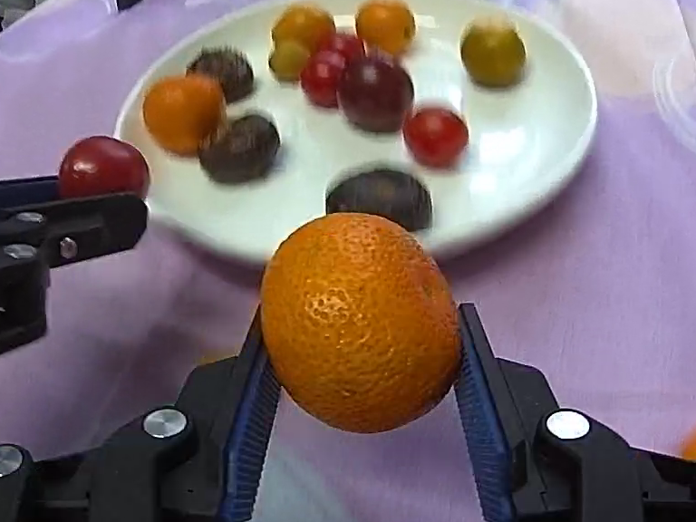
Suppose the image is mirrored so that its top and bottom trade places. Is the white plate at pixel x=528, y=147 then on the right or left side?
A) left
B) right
B

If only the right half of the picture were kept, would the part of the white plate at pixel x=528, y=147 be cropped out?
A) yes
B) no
B

